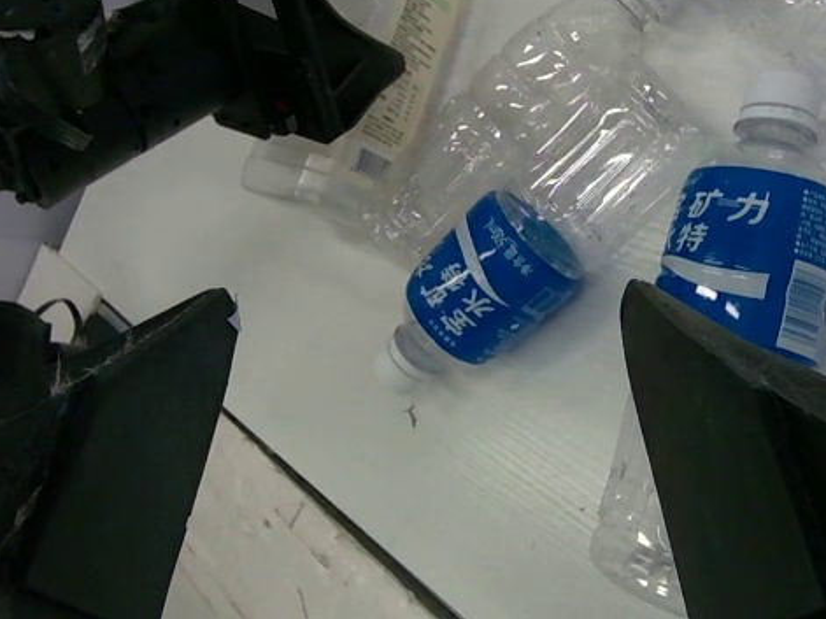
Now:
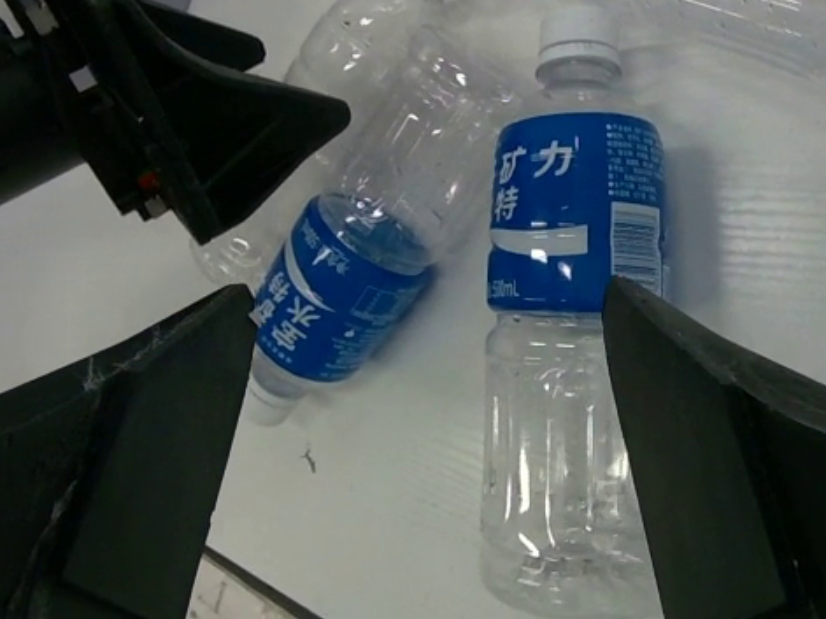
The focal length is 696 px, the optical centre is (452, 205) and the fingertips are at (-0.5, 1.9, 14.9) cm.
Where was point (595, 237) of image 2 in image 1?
[773, 286]
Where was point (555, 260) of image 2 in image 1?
[724, 297]
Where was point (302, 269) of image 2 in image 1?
[482, 262]
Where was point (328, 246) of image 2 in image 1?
[516, 247]
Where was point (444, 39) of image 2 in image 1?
[647, 72]
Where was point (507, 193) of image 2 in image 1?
[695, 228]
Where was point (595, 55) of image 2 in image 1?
[799, 122]
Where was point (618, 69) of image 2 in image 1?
[814, 138]
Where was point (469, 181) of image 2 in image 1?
[643, 205]
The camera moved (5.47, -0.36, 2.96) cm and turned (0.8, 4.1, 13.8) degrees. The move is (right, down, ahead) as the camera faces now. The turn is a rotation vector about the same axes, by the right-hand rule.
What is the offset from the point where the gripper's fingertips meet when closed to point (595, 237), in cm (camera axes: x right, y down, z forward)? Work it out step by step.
In image 1: (773, 286)
Lens distortion: small
With the camera's turn undone = (773, 286) rotated by (-0.8, -4.1, -13.8) degrees = (726, 222)
Parallax in x = 726 - 595 = 131 px
Pixels from centre = 726 - 452 = 274 px
Depth = (focal length * move right - pixels from centre * move ahead) / parallax = (696 * 5.47 - 274 * 2.96) / 131 = (3807.12 - 811.04) / 131 = 2996.08 / 131 = 22.9 cm
Right of the camera = (x - centre x) * depth / focal length = (595 - 452) * 22.9 / 696 = 4.7 cm
Down from the camera = (y - centre y) * depth / focal length = (237 - 205) * 22.9 / 696 = 1.1 cm
Offset = (right, down, depth) - fingertips = (4.7, 1.1, 22.9) - (-0.5, 1.9, 14.9) = (5.2, -0.8, 8.0) cm
Is that point where the fingertips would close? no
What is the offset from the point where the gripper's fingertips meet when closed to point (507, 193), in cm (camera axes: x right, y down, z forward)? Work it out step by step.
In image 1: (695, 228)
Lens distortion: small
With the camera's turn undone = (695, 228) rotated by (-0.8, -4.1, -13.8) degrees = (641, 186)
Parallax in x = 641 - 507 = 134 px
Pixels from centre = 641 - 452 = 189 px
Depth = (focal length * move right - pixels from centre * move ahead) / parallax = (696 * 5.47 - 189 * 2.96) / 134 = (3807.12 - 559.44) / 134 = 3247.68 / 134 = 24.2 cm
Right of the camera = (x - centre x) * depth / focal length = (507 - 452) * 24.2 / 696 = 1.9 cm
Down from the camera = (y - centre y) * depth / focal length = (193 - 205) * 24.2 / 696 = -0.4 cm
Offset = (right, down, depth) - fingertips = (1.9, -0.4, 24.2) - (-0.5, 1.9, 14.9) = (2.4, -2.3, 9.3) cm
Is that point where the fingertips would close? no
